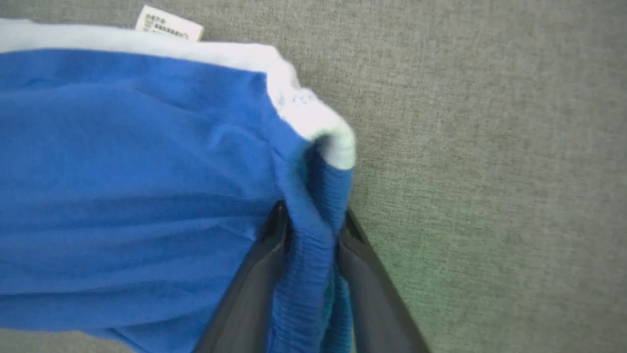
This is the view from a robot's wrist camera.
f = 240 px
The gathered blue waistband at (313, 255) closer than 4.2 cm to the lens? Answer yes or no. No
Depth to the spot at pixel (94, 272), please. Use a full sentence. From where the picture was taken, the spot at pixel (94, 272) is about 9.7 cm away.
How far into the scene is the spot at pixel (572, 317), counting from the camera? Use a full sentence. The estimated depth of the spot at pixel (572, 317) from the camera is 9.7 cm.
